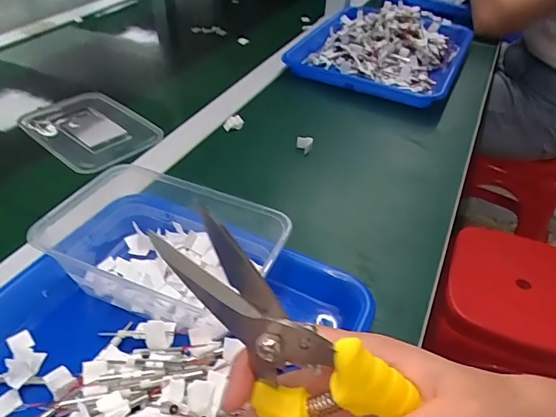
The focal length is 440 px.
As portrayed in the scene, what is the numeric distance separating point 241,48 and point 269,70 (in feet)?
0.471

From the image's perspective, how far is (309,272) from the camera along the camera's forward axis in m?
0.352

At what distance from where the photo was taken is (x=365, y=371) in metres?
0.172

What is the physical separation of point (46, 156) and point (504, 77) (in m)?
1.057

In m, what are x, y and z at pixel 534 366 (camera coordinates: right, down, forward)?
(0.416, 0.257, 0.711)

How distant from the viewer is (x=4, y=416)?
0.899ft

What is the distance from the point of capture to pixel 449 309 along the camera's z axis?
71.0 centimetres

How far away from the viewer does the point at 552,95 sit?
0.966m

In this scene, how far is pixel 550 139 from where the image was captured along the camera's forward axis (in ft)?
3.427

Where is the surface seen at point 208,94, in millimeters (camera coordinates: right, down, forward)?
(-153, -251, 966)

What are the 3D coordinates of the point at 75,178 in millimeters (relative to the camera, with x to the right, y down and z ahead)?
(-218, -33, 470)

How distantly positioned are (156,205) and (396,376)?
27.3 cm

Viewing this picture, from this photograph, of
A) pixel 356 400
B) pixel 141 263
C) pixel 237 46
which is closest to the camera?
pixel 356 400

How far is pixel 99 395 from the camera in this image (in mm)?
266

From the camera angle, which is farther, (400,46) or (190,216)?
(400,46)

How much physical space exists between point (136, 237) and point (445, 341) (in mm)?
557

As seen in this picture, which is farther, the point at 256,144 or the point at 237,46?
the point at 237,46

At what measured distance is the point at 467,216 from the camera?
5.120 feet

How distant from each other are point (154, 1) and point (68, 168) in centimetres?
74.2

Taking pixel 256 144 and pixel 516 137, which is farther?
pixel 516 137

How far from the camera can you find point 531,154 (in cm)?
110.9

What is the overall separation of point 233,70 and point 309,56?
208mm

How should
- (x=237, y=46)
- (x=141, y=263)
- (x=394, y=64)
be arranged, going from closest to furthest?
1. (x=141, y=263)
2. (x=394, y=64)
3. (x=237, y=46)
